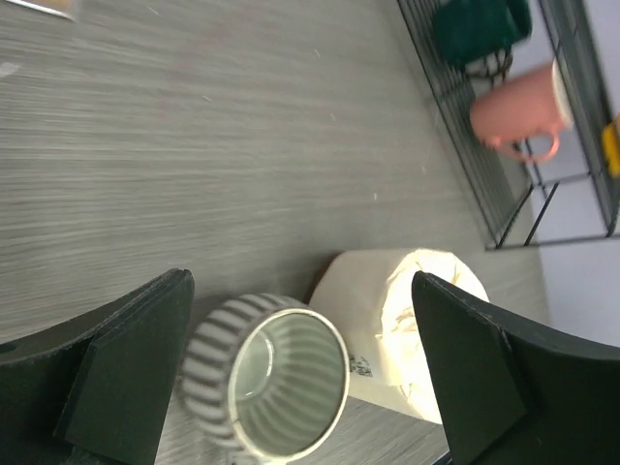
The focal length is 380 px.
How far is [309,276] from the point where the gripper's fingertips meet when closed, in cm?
18.1

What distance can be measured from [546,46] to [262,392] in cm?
68.6

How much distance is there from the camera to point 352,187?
374 millimetres

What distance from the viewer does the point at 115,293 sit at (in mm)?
238

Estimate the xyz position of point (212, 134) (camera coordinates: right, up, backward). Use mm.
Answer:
(-76, 77, -292)

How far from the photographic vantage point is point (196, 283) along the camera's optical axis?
269mm

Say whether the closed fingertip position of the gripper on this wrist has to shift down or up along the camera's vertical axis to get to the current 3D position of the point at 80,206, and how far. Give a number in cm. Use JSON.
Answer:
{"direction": "up", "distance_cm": 3.5}

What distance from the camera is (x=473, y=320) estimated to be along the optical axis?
96 millimetres

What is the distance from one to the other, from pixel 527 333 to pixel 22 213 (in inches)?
9.92

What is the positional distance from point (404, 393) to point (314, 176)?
0.198 meters

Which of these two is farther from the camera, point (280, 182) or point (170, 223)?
point (280, 182)

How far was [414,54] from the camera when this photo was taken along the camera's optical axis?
0.466m

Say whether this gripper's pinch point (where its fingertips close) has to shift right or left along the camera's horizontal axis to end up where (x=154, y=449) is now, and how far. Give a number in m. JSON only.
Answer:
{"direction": "left", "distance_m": 0.044}

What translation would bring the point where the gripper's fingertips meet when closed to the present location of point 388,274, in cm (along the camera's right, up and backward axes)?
(5.3, -0.7, -9.1)

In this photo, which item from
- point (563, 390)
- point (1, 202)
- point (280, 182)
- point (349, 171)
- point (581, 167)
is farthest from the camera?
point (581, 167)

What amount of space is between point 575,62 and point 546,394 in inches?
21.29

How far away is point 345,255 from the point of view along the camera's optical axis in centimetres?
31.9

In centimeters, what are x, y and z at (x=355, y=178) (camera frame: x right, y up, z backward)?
(4.4, 5.5, -37.8)

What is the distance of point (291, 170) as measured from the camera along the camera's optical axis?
1.091 feet

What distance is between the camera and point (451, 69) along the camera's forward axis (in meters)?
0.492

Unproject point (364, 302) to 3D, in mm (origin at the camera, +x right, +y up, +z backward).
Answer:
(34, -43, -243)

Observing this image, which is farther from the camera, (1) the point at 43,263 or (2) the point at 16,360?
(1) the point at 43,263

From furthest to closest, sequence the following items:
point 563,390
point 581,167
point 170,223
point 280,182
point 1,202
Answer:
1. point 581,167
2. point 280,182
3. point 170,223
4. point 1,202
5. point 563,390

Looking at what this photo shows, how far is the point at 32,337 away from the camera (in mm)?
84

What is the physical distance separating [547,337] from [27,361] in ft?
0.333

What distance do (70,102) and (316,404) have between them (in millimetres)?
249

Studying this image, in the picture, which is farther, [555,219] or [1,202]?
[555,219]
